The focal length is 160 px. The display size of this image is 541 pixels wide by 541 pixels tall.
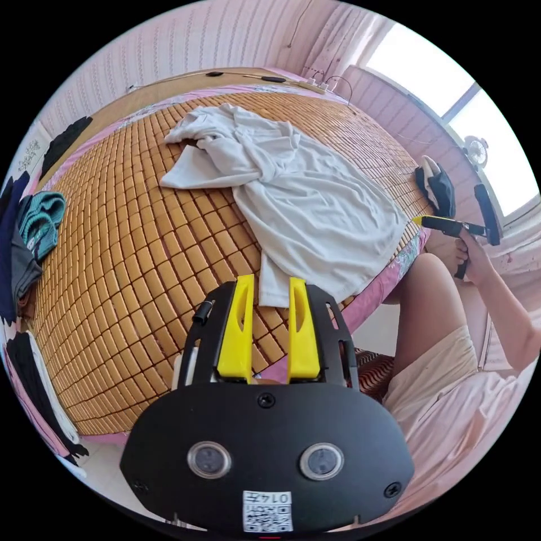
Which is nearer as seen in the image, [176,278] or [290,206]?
[176,278]

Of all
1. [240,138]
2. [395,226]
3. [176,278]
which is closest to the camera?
[176,278]

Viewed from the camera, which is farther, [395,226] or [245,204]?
[395,226]

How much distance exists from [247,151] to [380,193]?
15.08 inches

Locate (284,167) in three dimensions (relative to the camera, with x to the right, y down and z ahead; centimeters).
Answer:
(2.6, -23.6, 29.6)

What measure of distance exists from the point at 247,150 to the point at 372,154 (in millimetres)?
528

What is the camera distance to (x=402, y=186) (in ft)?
1.416

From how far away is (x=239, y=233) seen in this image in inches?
9.71

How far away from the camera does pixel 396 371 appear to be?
295 mm

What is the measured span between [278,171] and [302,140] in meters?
0.194

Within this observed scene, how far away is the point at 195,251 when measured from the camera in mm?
225

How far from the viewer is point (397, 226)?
35.0 centimetres

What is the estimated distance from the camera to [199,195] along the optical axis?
0.249 metres

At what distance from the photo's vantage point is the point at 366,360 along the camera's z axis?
1.385 feet

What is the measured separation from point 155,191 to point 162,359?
0.985ft

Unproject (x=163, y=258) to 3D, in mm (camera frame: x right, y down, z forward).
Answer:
(-170, -27, 211)

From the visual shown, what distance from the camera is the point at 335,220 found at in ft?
0.966

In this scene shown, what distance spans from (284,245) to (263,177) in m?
0.142

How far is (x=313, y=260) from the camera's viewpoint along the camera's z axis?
0.264 meters

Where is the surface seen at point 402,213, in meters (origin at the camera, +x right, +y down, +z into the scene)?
(0.410, -0.198, 0.377)

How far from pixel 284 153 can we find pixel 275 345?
1.323 ft

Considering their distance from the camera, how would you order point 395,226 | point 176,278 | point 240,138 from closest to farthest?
point 176,278
point 240,138
point 395,226
